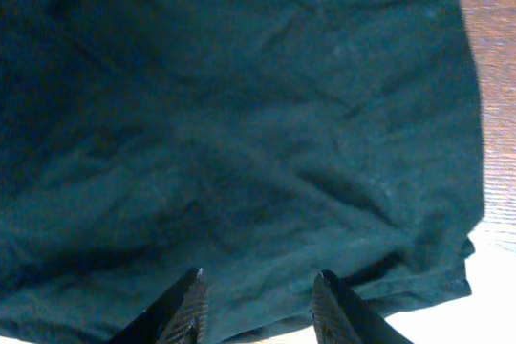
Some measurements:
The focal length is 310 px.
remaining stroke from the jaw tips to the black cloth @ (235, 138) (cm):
11.6
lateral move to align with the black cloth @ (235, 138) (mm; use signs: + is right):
-16
